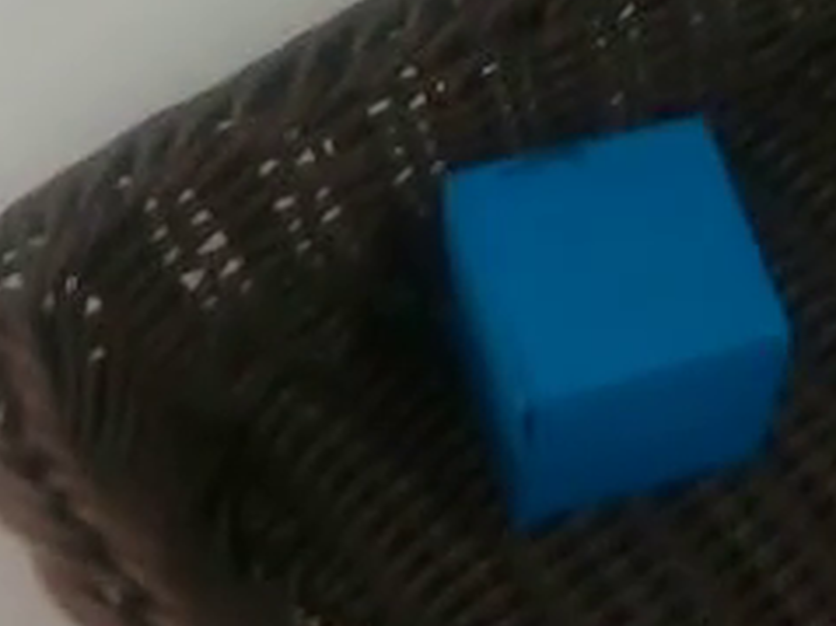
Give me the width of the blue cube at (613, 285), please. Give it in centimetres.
5.4 centimetres
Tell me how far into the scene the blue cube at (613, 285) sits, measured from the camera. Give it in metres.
0.373 metres
